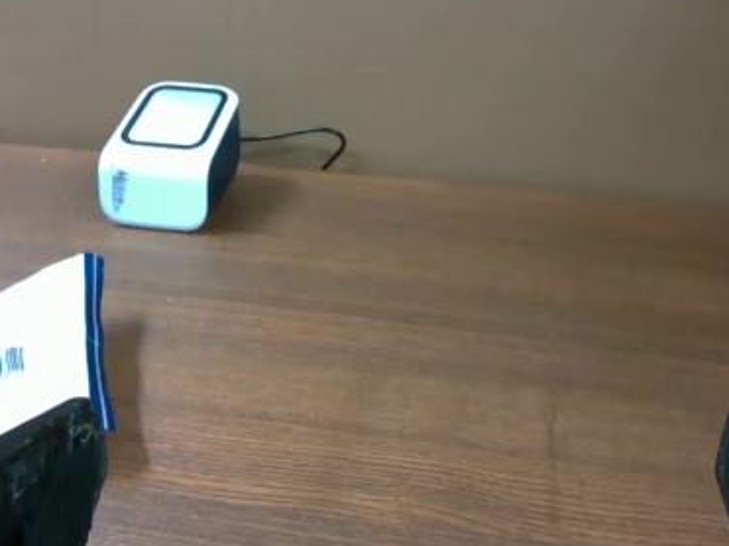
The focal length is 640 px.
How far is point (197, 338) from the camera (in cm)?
39.3
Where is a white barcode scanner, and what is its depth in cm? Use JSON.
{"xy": [171, 150], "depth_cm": 50.0}
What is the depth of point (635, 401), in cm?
36.7
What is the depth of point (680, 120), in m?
0.594
